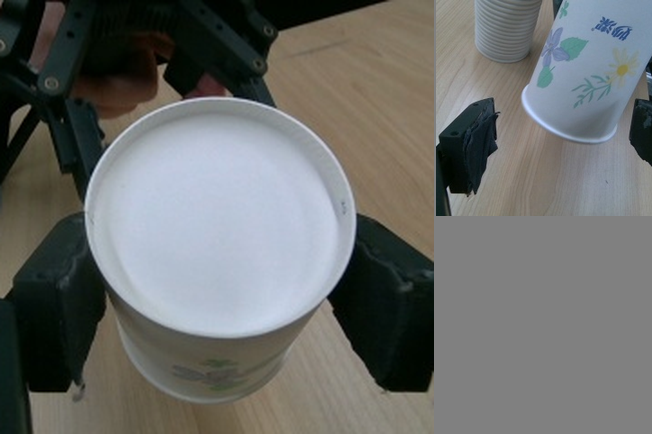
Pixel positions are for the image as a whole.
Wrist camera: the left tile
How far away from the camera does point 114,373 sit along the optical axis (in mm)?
211

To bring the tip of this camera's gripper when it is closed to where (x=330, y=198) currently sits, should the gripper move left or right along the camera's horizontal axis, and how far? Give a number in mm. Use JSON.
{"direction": "right", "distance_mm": 26}

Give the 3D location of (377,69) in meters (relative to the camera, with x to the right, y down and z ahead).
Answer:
(0.158, -0.147, 0.406)

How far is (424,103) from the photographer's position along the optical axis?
1.166 ft

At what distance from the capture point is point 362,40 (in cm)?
45.4

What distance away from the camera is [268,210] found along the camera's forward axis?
8.8 cm

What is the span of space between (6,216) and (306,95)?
11.67 inches

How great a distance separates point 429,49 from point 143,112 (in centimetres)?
30.1

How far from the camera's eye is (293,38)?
480 mm

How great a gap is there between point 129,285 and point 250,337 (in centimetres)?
2.6

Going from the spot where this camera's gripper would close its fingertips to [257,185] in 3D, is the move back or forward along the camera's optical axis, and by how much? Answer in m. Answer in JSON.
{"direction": "back", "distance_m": 0.023}

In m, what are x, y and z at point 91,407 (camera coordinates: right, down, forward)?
(-0.066, 0.100, 0.200)

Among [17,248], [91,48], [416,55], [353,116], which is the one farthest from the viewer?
[416,55]

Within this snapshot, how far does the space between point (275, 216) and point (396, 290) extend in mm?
27

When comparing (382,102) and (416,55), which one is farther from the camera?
(416,55)

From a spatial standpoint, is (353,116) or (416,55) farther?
(416,55)

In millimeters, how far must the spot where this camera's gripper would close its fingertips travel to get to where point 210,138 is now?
32

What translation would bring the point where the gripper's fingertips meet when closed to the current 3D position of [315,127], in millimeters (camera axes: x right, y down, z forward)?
(86, -84, 236)

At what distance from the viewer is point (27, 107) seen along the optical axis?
1.414 feet

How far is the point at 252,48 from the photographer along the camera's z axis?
18.8 centimetres

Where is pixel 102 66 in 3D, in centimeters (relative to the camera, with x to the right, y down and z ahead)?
(-5.7, -7.5, 19.1)

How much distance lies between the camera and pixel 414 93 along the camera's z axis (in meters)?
0.369

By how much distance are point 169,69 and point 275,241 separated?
0.488 feet

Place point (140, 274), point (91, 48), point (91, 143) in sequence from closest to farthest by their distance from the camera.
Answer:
point (140, 274) → point (91, 143) → point (91, 48)

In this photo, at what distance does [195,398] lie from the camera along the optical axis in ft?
0.345

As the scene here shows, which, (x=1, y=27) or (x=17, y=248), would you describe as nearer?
(x=1, y=27)

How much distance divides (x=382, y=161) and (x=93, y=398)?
25.8cm
